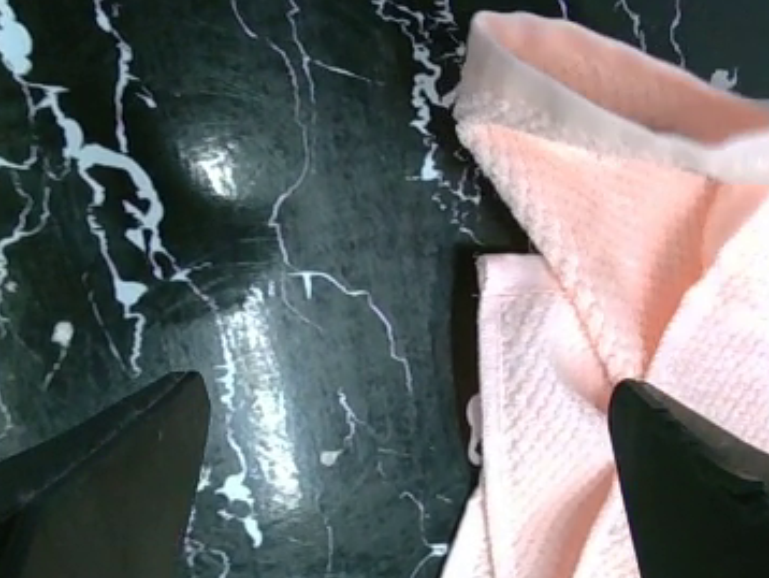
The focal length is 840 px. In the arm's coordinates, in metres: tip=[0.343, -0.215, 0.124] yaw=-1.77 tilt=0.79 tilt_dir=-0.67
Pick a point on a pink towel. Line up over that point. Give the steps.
Pink towel: at (684, 271)
Going straight down, the gripper lands at: (252, 298)
Gap right in the picture ≈ 0.149 m
Gap up in the picture ≈ 0.003 m
Picture right, in the arm's axes = (cos(yaw), sin(yaw)) = (cos(-1.77), sin(-1.77)) = (-0.198, -0.980)
Picture up, in the arm's axes = (-sin(yaw), cos(yaw)) = (0.980, -0.198)
Move = gap right · picture right + gap up · picture up = 0.149 · (-0.198, -0.980) + 0.003 · (0.980, -0.198) = (-0.027, -0.147) m
Target = tip + move = (0.343, -0.215) + (-0.027, -0.147) = (0.316, -0.362) m
Length of the move = √((-0.027)² + (-0.147)²) = 0.149 m
Lined up before moving (within 0.02 m)? 0.149 ≥ 0.02, so no
